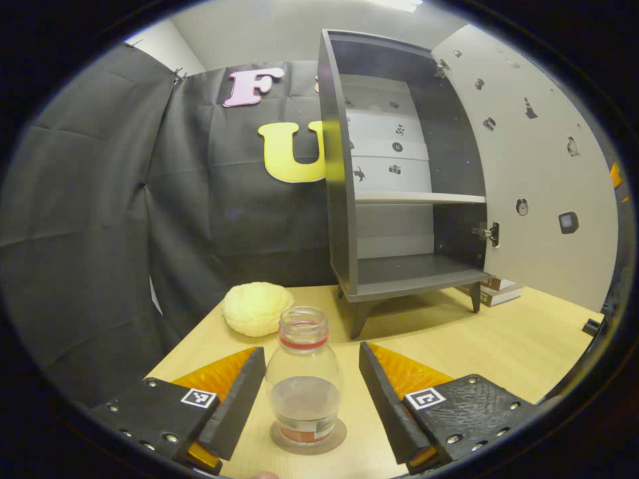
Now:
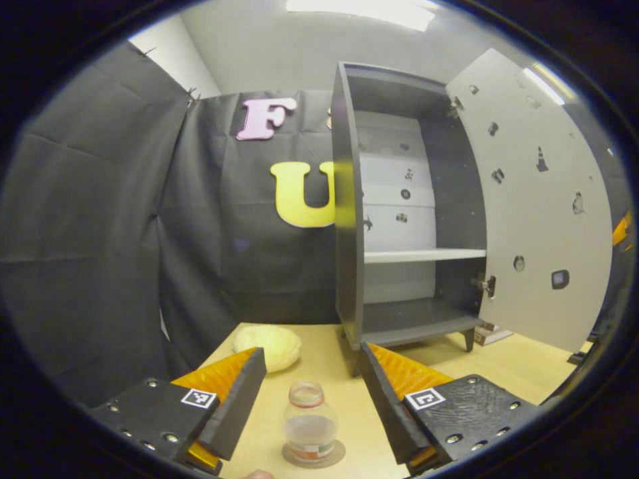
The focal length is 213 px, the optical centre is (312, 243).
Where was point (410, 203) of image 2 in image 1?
[402, 156]
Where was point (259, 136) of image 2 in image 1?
[246, 102]
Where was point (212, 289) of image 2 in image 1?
[202, 254]
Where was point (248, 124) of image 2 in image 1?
[235, 92]
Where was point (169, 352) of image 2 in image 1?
[162, 328]
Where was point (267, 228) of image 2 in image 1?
[257, 186]
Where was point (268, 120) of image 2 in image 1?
[255, 88]
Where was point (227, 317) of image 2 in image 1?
[219, 282]
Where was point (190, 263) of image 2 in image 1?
[179, 229]
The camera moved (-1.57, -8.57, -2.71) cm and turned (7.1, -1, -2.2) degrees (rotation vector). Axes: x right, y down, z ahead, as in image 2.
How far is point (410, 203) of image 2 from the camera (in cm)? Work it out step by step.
In image 1: (402, 156)
Lens distortion: too large to triangulate
Estimated depth ≈ 71.3 cm
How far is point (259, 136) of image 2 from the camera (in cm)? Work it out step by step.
In image 1: (246, 102)
Lens distortion: too large to triangulate
Estimated depth ≈ 88.0 cm
